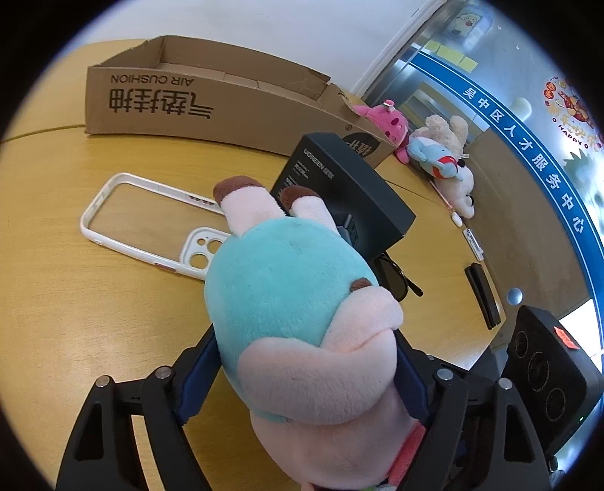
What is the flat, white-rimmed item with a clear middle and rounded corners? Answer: A phone case
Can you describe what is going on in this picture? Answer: A black gripper holds a soft toy over a wooden table that has boxes, more soft toys and other small items on it.
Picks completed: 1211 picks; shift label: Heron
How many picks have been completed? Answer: 1211 picks
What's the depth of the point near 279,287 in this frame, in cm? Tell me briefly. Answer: Roughly 8.6 centimeters.
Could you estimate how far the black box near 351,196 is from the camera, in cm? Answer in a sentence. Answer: The depth is 15.5 centimeters.
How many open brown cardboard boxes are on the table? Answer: There is one open brown cardboard box.
